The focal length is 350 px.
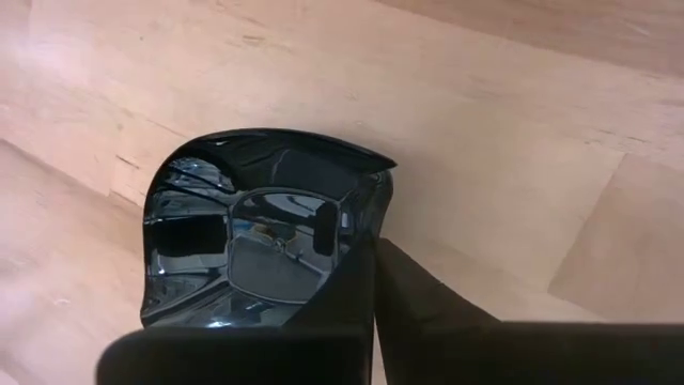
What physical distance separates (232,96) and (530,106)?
0.10 m

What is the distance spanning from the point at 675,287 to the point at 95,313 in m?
0.23

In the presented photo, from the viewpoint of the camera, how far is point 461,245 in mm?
112

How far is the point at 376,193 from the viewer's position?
10.9cm

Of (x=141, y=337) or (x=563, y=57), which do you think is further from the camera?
(x=563, y=57)

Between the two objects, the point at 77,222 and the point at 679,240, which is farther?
the point at 77,222

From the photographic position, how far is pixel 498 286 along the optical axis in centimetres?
11.0

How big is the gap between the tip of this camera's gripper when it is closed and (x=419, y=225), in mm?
19

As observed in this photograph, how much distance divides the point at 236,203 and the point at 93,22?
0.372 feet

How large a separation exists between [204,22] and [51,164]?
11.1cm

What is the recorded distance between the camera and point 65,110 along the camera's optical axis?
16.2 cm

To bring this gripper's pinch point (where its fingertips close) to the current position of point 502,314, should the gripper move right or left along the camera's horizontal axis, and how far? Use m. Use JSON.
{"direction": "right", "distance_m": 0.042}

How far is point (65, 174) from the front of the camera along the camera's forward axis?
0.549ft

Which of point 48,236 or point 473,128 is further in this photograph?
point 48,236

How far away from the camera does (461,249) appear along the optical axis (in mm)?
112

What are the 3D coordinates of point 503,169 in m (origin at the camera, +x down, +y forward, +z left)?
(-0.008, 0.105, -0.050)

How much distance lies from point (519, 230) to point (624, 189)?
0.095 ft

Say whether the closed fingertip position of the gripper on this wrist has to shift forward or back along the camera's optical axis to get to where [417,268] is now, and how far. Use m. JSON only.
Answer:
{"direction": "back", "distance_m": 0.026}

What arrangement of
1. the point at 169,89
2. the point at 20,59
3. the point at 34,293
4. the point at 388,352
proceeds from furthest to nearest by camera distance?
1. the point at 34,293
2. the point at 20,59
3. the point at 169,89
4. the point at 388,352

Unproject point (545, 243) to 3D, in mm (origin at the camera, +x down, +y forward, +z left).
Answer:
(15, 104, -62)

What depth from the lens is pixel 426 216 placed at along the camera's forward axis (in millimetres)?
114

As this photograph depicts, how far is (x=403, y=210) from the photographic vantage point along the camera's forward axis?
0.381 feet

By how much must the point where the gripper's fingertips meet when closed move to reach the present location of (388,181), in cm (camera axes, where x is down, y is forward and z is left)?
(-2.3, 0.1, -0.5)

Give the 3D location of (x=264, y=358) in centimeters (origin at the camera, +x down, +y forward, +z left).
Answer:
(1.7, 3.5, 0.8)

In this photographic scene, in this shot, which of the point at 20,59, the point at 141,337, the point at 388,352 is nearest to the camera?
the point at 141,337

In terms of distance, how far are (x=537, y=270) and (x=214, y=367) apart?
0.333 feet

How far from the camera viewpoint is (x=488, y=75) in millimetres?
102
